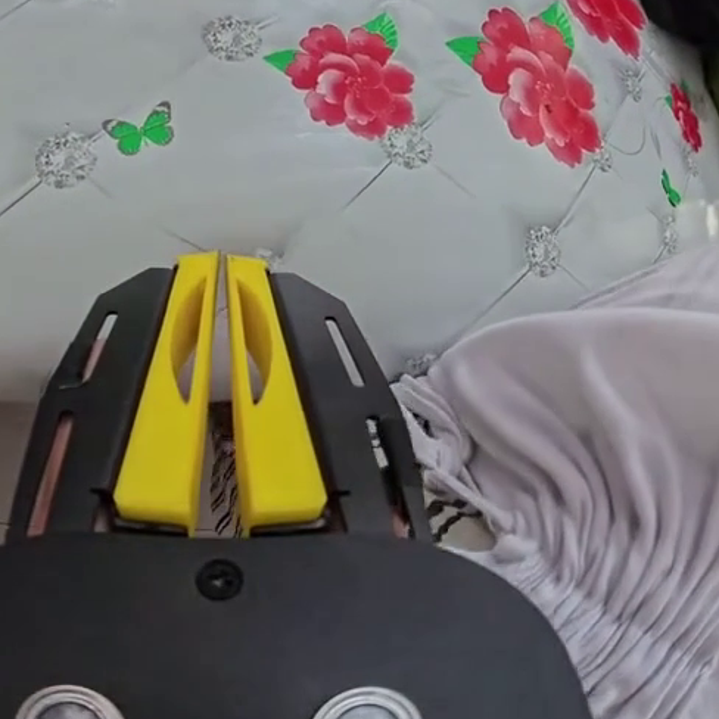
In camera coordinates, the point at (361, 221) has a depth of 9.6 in.
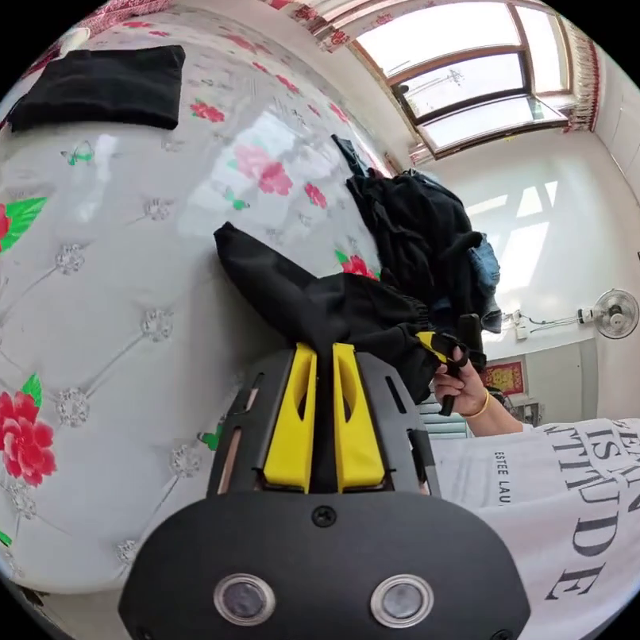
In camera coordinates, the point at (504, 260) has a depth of 70.7 in.
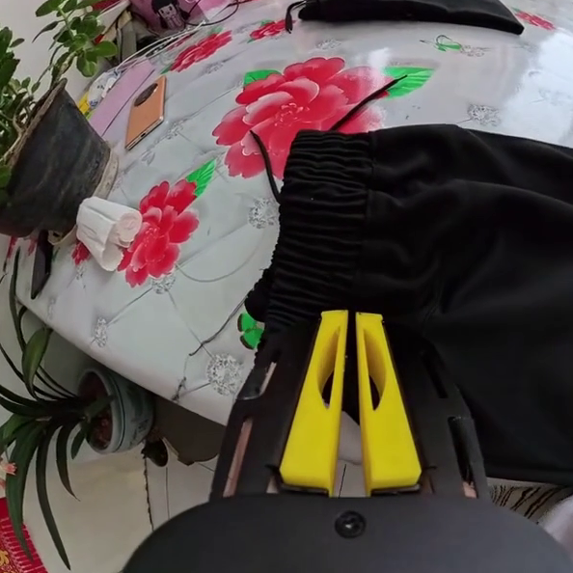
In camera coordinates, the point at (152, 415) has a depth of 34.1 in.
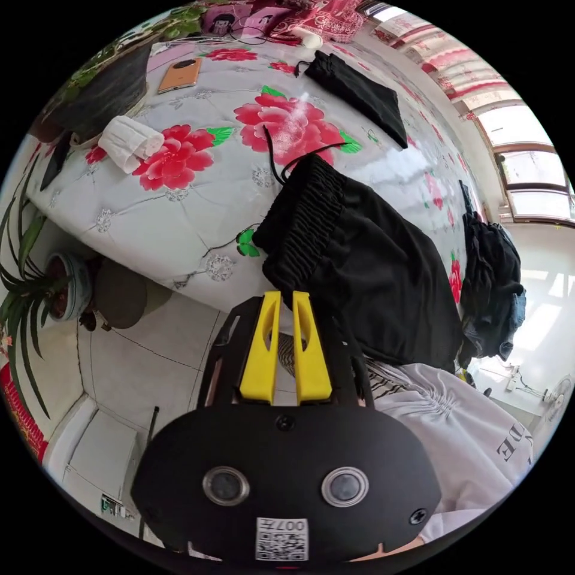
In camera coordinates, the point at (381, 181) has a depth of 12.7 in.
